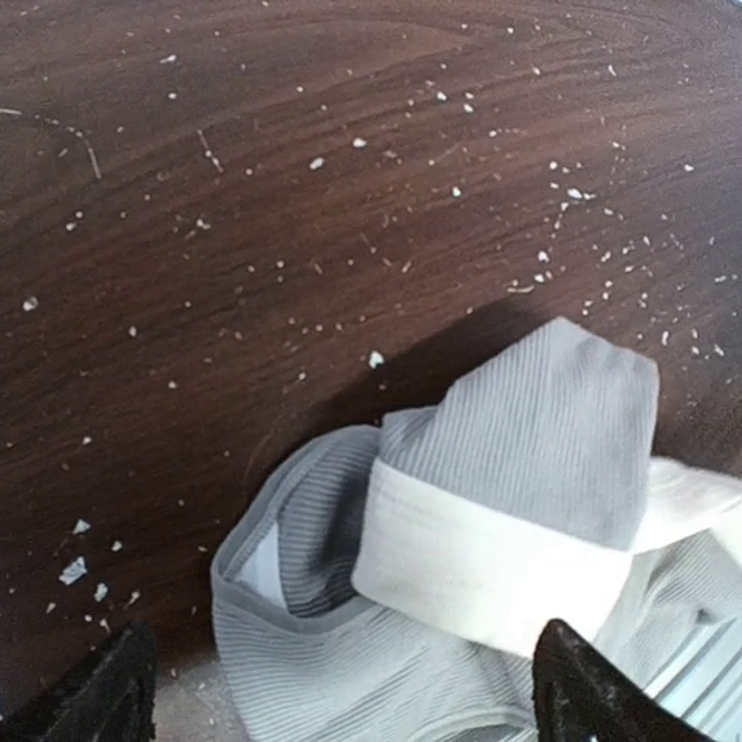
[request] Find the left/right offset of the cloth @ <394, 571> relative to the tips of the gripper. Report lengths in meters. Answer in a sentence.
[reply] Lining my fingers up with the cloth @ <394, 571> takes a sideways move of 0.013 meters right.
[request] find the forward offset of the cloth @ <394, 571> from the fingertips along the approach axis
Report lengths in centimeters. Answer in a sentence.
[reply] Along where the gripper points, the separation between its tips and the cloth @ <394, 571> is 3.4 centimeters.
